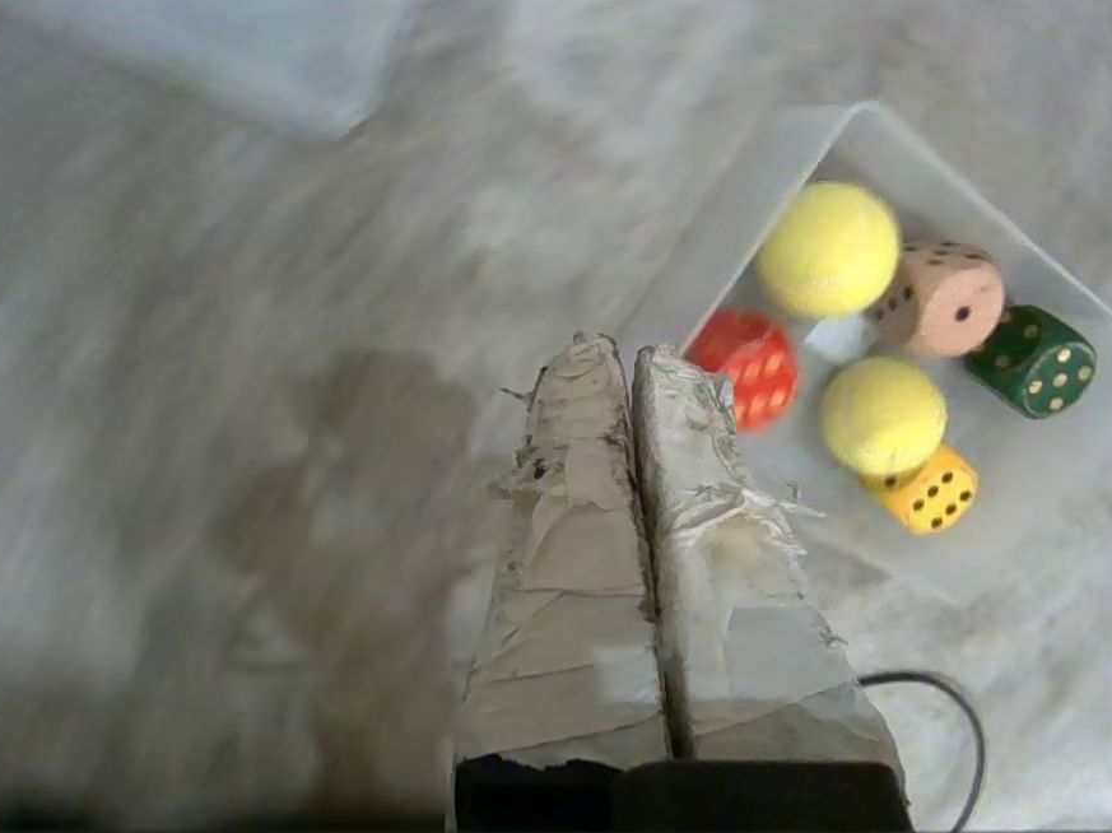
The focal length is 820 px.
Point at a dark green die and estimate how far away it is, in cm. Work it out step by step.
Position in the image: (1031, 361)
Endpoints: (1004, 399), (1065, 325)
Span in pixels = √((1065 - 1004)² + (399 - 325)²) = 96 px
Real span ≈ 4.9 cm
Distance = focal length · real span / span in pixels = 820 · 4.9 / 96 = 41.9 cm
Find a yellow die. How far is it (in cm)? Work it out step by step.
Position in the image: (929, 494)
Endpoints: (887, 510), (975, 472)
Span in pixels = √((975 - 887)² + (510 - 472)²) = 96 px
Real span ≈ 5.3 cm
Distance = focal length · real span / span in pixels = 820 · 5.3 / 96 = 45.3 cm
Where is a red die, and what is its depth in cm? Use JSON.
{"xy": [741, 348], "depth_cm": 39.1}
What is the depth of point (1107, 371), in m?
0.443
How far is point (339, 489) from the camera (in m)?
0.430
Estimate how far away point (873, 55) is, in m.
0.392
